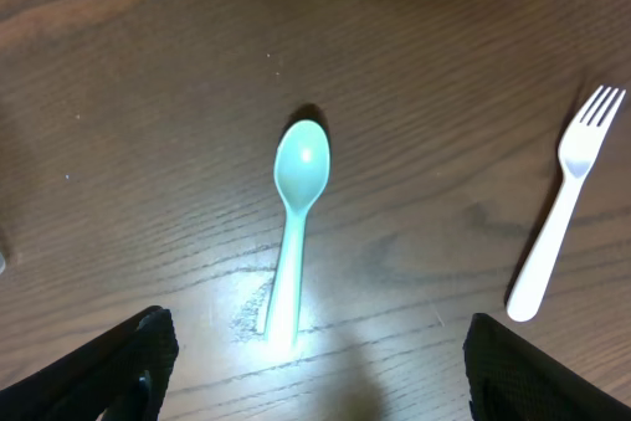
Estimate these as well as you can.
> To help a person at the camera spot the fork located at <584, 135>, should I tell them it's right or left of the pale green spoon located at <302, 152>?
right
> Horizontally in the camera view, the space between the fork located at <584, 135> and the pale green spoon located at <302, 152> lies on which side of the pale green spoon located at <302, 152>, left or right?
right
